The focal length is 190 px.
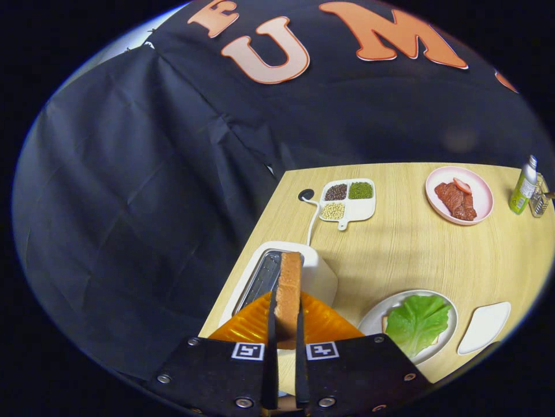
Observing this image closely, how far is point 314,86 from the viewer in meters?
0.519

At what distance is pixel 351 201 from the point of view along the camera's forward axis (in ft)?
1.632

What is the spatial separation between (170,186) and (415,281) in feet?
3.100

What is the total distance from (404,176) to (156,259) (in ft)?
3.347

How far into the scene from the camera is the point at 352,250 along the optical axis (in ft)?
1.357

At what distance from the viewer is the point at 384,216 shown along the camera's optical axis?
1.404 feet

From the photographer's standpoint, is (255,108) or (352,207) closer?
(352,207)

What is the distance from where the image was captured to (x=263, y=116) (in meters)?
0.768

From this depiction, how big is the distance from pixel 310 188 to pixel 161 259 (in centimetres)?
73.1

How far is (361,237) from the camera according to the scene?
42.3 cm

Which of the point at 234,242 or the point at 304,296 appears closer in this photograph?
the point at 304,296

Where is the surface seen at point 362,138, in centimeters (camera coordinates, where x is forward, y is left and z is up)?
(61.7, -31.2, 30.3)

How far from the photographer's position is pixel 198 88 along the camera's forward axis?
697mm

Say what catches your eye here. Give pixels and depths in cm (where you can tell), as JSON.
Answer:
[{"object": "small white tray", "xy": [484, 327]}, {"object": "white toaster", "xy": [316, 272], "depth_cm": 25.2}, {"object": "small glass jar", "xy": [539, 200]}, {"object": "white plate", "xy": [374, 321], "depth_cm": 25.7}]

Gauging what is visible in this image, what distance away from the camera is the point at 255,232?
2.070ft

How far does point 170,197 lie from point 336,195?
69.4 cm

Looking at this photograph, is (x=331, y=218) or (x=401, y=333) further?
(x=331, y=218)

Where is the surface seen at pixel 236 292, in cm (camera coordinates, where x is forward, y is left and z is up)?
(28.6, 7.1, -16.2)
